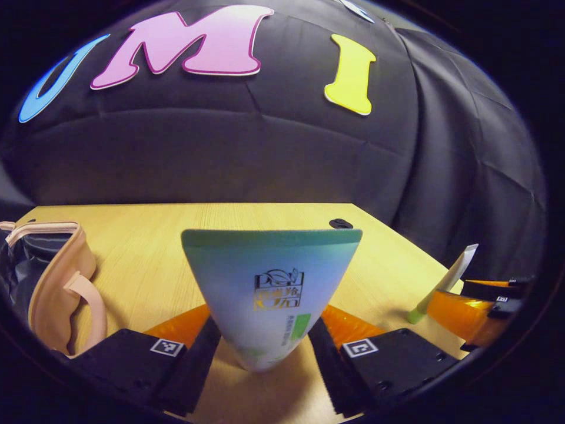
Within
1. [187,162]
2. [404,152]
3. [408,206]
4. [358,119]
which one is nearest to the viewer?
[187,162]

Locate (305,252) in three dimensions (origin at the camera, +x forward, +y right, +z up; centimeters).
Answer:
(6.1, 0.8, -1.5)

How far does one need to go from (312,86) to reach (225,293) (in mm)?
437

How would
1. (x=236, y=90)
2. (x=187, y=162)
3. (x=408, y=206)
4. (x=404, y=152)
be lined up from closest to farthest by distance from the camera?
(x=236, y=90) → (x=187, y=162) → (x=404, y=152) → (x=408, y=206)

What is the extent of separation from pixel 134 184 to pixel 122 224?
0.351ft

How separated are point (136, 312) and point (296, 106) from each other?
47.1 centimetres

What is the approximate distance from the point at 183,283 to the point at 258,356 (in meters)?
0.159

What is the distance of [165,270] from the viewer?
21.6cm

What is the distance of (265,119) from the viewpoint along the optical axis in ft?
1.088

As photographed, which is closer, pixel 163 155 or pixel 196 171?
pixel 163 155

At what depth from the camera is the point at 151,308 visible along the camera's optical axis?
14.9 centimetres

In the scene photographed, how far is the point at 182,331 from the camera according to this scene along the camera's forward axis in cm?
8.0

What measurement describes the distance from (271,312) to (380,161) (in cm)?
55.5

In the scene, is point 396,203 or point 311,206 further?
point 396,203

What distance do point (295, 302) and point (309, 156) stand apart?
396mm

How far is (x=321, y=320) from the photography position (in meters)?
0.109

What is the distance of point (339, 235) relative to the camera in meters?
0.065

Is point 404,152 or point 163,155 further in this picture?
point 404,152

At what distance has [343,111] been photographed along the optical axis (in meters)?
0.374

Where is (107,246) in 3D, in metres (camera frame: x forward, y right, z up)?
(0.215, -0.300, -0.067)

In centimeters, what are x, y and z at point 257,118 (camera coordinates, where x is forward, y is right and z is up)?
(32.6, -4.5, 20.8)

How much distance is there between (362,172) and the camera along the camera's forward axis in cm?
48.8

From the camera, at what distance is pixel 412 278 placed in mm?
293
